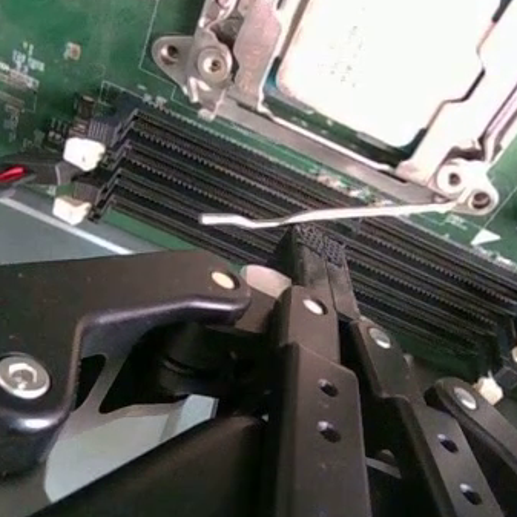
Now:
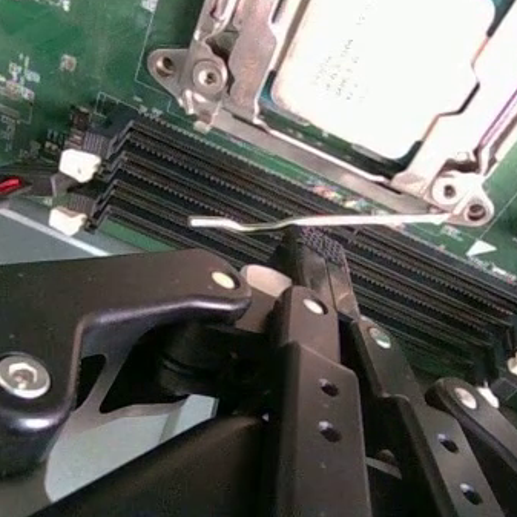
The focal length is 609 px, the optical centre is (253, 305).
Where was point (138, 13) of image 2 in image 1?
[143, 0]
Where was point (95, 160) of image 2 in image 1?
[100, 148]
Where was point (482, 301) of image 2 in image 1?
[486, 291]
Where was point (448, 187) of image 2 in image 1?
[453, 176]
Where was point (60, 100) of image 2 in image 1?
[64, 89]
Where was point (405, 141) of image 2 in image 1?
[410, 129]
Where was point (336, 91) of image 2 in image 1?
[341, 78]
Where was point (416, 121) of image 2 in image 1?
[421, 109]
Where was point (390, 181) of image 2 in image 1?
[395, 170]
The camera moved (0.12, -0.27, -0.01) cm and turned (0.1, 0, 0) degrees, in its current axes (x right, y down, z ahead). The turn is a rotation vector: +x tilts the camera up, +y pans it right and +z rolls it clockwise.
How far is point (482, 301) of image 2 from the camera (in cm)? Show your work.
Match in image 1: (486, 291)
Lens distortion: small
Without the rotation = (486, 291) rotated by (-0.1, 0, 0) degrees = (486, 292)
Shift in y = 292 - 301 = -9 px, too small to triangulate
Estimated depth ≈ 18.8 cm
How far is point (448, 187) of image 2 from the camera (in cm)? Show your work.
Match in image 1: (453, 176)
Lens distortion: small
Without the rotation = (453, 176) rotated by (-0.1, 0, 0) degrees = (453, 177)
Shift in y = 177 - 187 = -10 px
Pixels from centre = 177 - 305 = -128 px
Depth = (focal length * move down - pixels from centre * move ahead) / shift = (609 * (-0.27) - (-128) * (-0.01)) / (-10) = (-164.43 - 1.28) / (-10) = -165.71 / (-10) = 16.6 cm
